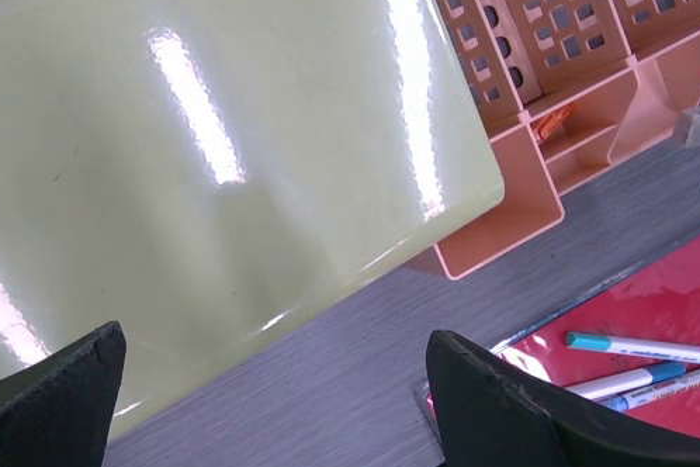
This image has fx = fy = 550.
**After mirroring the image left-to-right, on which side of the gripper, right or left, would the red notebook at column 683, row 298 sit? Answer in JSON.**
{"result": "left"}

**If you counted objects on each side of the photo's vertical midline, which side's count, left or right, would include the red notebook at column 683, row 298? Answer in JSON.**
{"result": "right"}

**In a selfie-style mirrored version of this photo, is the marker at column 581, row 341 on the left side? Answer in JSON.**
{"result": "yes"}

